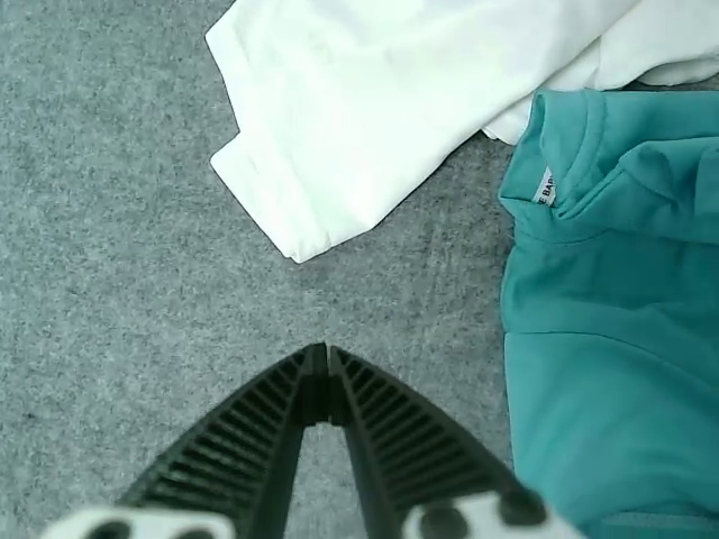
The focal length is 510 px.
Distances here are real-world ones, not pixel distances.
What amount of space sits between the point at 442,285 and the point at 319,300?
0.223 feet

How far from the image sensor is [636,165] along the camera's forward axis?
0.717 ft

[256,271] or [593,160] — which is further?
[256,271]

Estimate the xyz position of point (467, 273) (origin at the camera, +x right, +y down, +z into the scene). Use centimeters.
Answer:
(5.9, 0.1, 26.8)

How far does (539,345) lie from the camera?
9.61 inches

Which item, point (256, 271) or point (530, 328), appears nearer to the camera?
point (530, 328)

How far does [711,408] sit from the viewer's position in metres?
0.231

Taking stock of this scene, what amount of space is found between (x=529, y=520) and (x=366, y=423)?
36mm

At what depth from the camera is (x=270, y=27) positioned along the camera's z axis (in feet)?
0.937

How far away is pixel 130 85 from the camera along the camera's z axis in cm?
32.7

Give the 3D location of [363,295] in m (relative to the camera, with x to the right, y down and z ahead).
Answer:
(0.004, 0.014, 0.278)

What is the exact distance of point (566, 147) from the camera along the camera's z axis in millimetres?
234

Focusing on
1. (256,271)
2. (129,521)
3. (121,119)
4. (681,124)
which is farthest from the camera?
(121,119)

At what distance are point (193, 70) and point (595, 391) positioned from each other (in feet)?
0.956

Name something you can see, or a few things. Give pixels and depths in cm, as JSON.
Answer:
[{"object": "teal collar", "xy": [562, 180], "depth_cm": 23.6}]

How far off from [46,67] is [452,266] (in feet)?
0.994

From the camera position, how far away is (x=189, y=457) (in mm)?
90

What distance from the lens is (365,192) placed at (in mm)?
276
